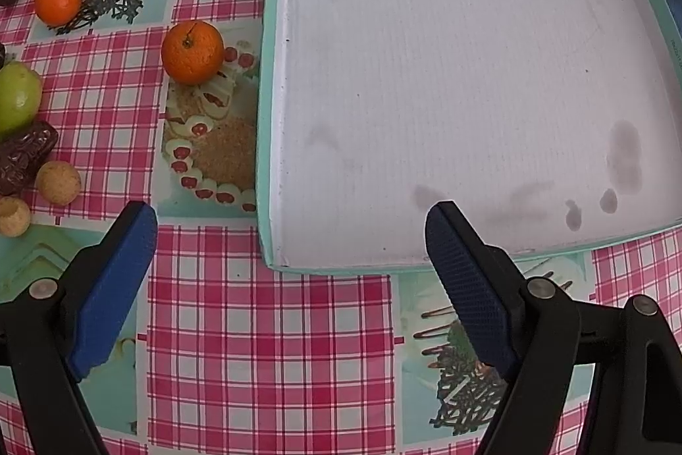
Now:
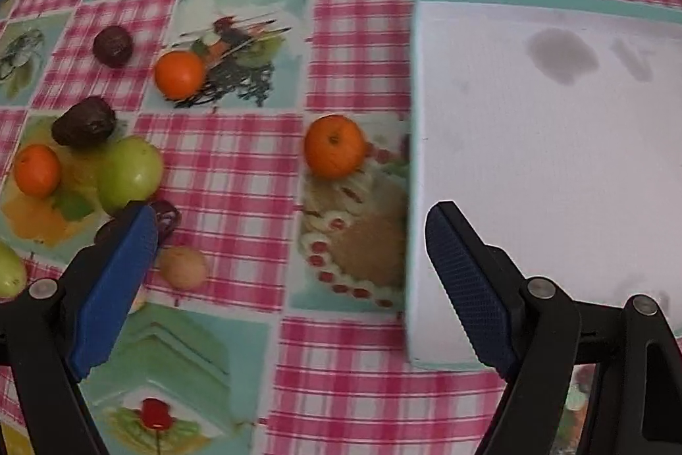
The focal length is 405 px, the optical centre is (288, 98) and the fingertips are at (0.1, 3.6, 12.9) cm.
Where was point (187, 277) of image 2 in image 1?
[61, 192]
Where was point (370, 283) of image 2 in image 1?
[233, 187]
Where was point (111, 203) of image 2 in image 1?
out of view
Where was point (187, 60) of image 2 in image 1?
out of view
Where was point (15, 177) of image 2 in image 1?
out of view
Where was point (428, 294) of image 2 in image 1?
[292, 196]
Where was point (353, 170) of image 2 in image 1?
[213, 74]
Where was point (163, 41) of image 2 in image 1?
out of view
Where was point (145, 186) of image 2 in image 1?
[26, 109]
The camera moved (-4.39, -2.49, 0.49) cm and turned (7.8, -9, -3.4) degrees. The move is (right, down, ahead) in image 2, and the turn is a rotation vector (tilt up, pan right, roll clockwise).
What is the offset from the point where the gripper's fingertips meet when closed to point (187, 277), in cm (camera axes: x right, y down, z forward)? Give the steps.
Same point in image 1: (61, 192)
Lens distortion: too large to triangulate
Estimated depth ≈ 19.8 cm
Right of the camera ≈ -5.4 cm
Down from the camera ≈ 9.6 cm
From the fingertips = (right, down, depth) - fingertips = (-5.4, 9.6, 19.8) - (0.1, 3.6, 12.9) = (-5.5, 6.0, 6.9) cm
If I closed now, would that point be between the fingertips? no
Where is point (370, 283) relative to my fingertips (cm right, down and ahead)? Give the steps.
Same point in image 1: (233, 187)
Lens distortion: too large to triangulate
Estimated depth ≈ 19.7 cm
Right of the camera ≈ 4.4 cm
Down from the camera ≈ 9.8 cm
From the fingertips = (right, down, depth) - fingertips = (4.4, 9.8, 19.7) - (0.1, 3.6, 12.9) = (4.3, 6.2, 6.8) cm
If I closed now, would that point be between the fingertips? no
